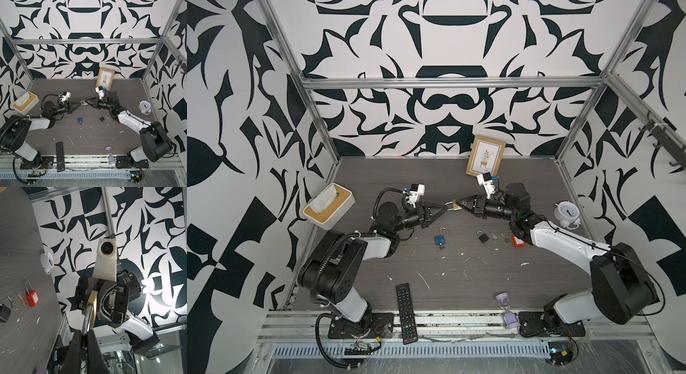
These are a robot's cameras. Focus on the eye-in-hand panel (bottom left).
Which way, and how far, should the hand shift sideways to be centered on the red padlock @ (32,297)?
left by 177 mm
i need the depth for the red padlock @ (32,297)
370 mm
